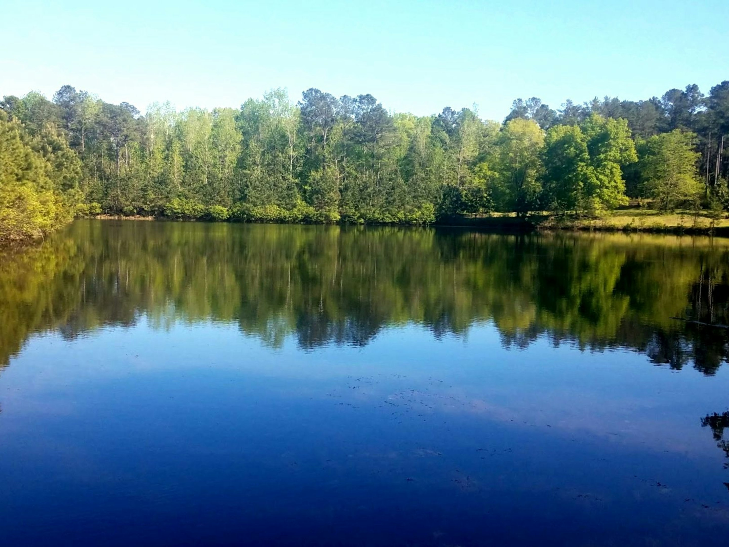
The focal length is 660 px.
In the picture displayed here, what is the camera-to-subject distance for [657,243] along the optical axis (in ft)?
177

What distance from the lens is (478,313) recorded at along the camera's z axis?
20245mm

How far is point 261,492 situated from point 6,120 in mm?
45413

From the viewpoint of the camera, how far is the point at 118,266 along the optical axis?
29804mm

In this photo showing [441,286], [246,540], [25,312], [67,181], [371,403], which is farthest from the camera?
[67,181]

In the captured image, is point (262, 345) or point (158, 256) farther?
point (158, 256)

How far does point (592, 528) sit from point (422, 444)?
265cm

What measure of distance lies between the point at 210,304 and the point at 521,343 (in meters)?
9.53

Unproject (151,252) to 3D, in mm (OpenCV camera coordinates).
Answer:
(-12078, -1169, 36861)

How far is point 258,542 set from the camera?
21.5 ft

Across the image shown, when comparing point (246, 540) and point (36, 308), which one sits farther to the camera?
point (36, 308)

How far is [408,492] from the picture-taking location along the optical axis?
309 inches

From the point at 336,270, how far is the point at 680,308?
48.5 feet

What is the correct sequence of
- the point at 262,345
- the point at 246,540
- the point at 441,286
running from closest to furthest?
the point at 246,540, the point at 262,345, the point at 441,286

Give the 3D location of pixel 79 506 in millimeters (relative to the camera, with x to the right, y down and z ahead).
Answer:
(-3109, 2541, 7060)

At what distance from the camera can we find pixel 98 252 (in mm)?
36506

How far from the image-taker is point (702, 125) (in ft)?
261

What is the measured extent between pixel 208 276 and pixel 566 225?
53656 millimetres

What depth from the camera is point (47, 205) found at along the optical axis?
46.7 m

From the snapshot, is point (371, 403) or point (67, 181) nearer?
point (371, 403)

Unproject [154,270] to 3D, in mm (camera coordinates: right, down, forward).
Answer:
(-9192, -139, 28537)

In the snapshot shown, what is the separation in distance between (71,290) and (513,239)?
144 feet

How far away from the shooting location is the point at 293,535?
22.1ft
